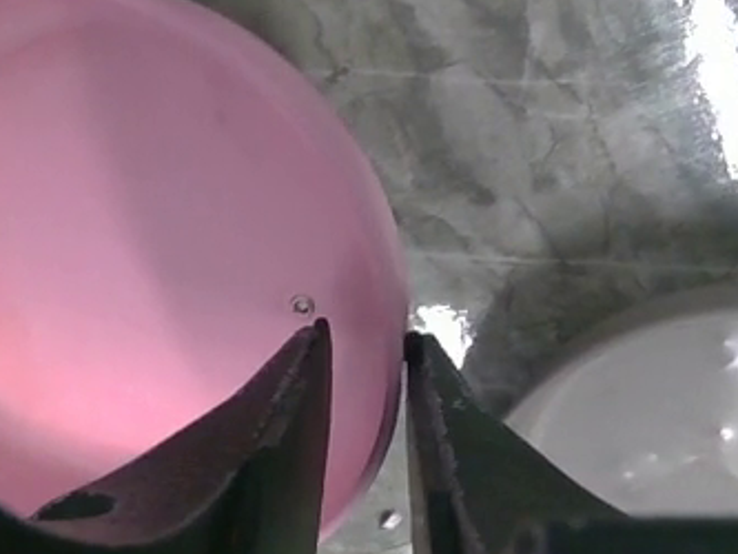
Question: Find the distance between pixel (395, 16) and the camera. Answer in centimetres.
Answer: Approximately 15.4 cm

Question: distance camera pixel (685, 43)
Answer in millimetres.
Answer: Approximately 153 mm

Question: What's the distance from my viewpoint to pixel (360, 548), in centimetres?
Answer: Approximately 19.9 cm

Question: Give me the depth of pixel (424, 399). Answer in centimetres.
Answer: Approximately 11.0 cm

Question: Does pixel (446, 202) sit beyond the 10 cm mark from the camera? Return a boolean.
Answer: True

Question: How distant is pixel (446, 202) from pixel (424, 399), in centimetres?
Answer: Approximately 6.5 cm

